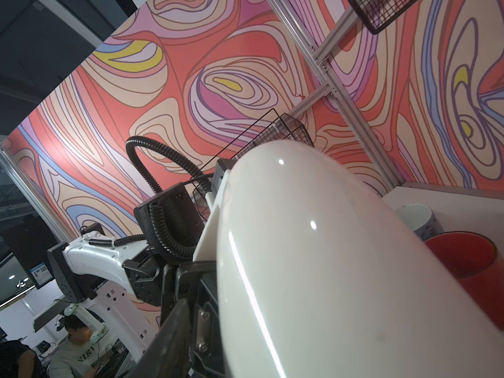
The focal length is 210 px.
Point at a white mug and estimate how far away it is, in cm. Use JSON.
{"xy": [418, 216], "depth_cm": 35.8}
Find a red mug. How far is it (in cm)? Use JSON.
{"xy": [466, 252], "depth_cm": 30.8}
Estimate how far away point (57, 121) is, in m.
0.74
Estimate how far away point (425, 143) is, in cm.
53.8
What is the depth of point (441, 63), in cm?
40.6
